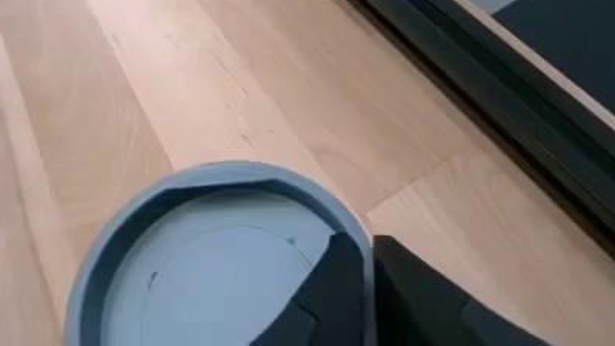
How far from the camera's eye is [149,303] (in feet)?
0.368

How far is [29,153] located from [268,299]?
160 millimetres

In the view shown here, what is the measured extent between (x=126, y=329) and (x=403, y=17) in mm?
144

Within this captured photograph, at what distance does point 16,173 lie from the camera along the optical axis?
0.215 m

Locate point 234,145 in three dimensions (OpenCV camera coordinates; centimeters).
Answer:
(-2.8, -1.1, 19.5)

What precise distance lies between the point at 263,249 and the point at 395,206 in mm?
67

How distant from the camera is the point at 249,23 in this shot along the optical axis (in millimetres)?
224

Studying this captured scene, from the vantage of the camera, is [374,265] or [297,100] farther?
[297,100]

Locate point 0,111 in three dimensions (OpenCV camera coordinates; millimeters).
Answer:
(-143, -29, 236)

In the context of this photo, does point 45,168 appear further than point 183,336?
Yes

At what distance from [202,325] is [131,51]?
0.164m

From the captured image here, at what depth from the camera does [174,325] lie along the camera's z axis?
0.110 metres

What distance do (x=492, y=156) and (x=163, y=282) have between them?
113 millimetres

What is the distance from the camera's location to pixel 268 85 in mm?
205

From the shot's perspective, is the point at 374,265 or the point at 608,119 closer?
the point at 374,265

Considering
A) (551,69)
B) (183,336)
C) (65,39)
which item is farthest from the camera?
(65,39)

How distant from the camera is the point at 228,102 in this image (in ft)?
0.675

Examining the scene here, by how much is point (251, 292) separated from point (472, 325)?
56 mm

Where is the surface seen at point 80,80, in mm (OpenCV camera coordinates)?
(-104, -42, 233)

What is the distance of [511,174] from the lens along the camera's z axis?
16.3cm

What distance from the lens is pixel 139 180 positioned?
19.7 cm

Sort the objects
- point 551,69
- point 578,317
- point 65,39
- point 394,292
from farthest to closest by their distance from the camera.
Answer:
1. point 65,39
2. point 551,69
3. point 578,317
4. point 394,292

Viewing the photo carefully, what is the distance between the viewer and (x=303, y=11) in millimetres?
220
